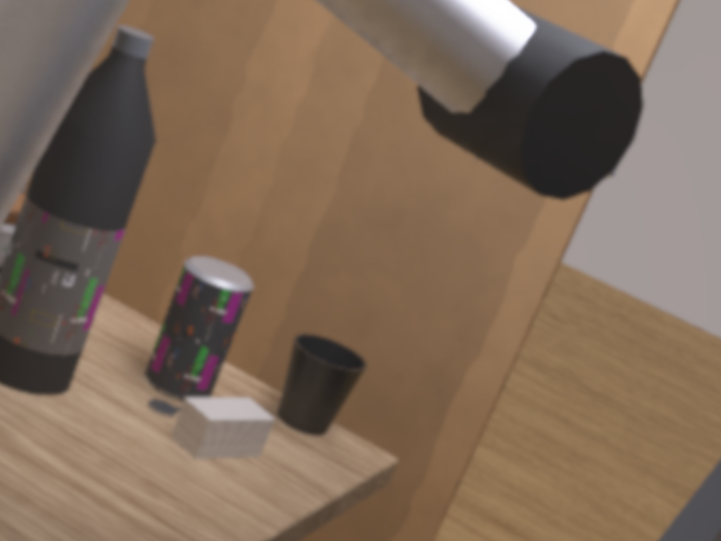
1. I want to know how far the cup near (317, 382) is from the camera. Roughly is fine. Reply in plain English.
Approximately 133 centimeters.
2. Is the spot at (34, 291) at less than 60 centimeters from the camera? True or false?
false
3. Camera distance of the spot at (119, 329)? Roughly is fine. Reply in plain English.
That's 141 centimeters.
